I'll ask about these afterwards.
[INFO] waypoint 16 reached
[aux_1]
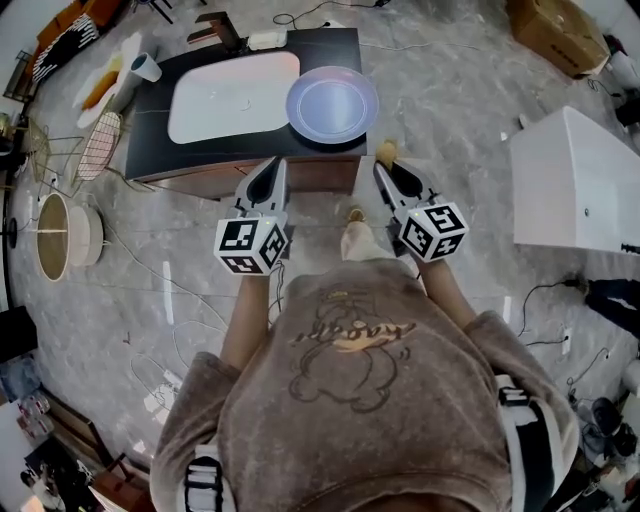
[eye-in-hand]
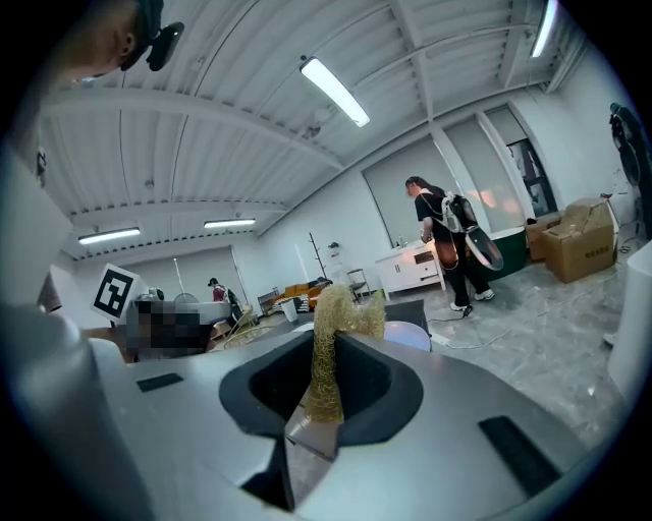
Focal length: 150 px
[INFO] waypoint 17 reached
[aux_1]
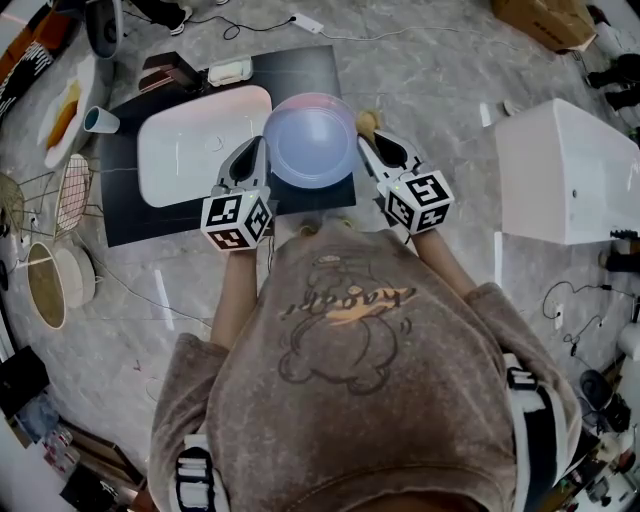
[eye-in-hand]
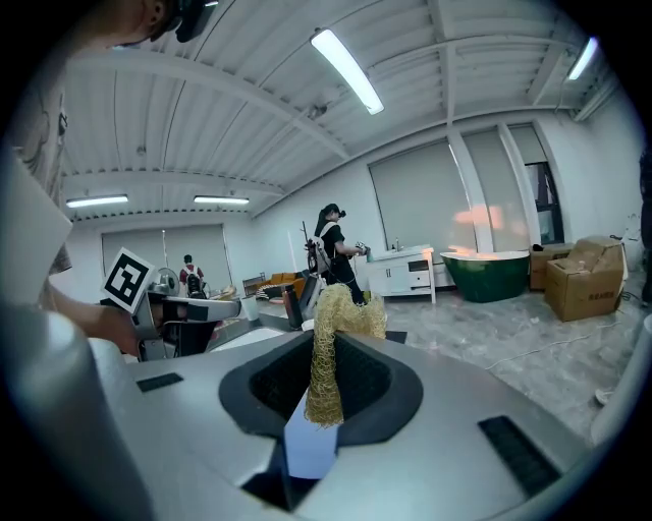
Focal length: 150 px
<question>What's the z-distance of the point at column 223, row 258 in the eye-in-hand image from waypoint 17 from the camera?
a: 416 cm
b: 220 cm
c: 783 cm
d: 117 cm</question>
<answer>a</answer>
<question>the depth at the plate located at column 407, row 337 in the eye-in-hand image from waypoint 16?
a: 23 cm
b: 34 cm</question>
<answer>b</answer>
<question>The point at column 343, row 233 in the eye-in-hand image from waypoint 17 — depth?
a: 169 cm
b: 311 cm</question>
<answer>b</answer>
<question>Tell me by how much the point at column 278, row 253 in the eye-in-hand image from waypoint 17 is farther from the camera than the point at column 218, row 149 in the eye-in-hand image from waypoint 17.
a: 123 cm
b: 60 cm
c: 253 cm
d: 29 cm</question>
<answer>c</answer>
